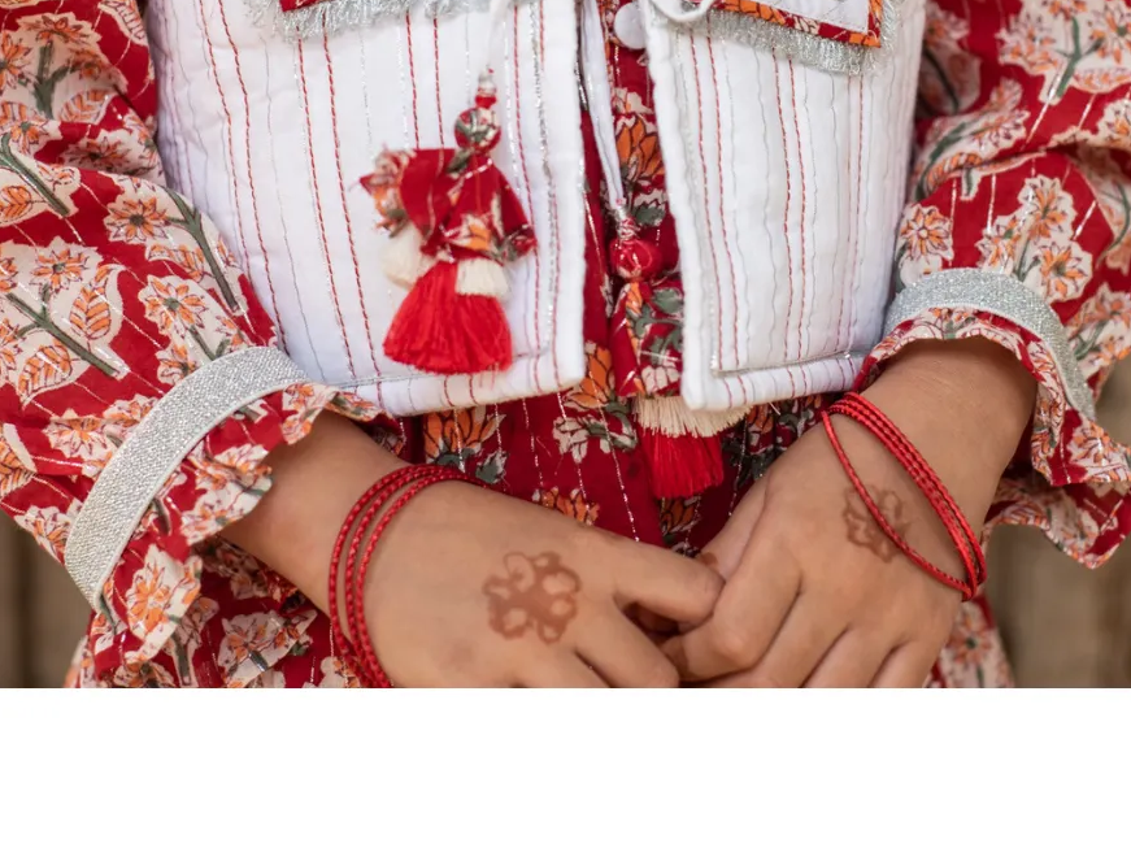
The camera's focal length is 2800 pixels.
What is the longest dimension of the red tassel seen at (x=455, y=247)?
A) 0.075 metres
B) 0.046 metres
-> A
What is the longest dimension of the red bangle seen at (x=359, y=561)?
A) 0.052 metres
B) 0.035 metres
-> A
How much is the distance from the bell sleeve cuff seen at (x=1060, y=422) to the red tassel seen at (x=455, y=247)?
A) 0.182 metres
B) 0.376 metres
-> A
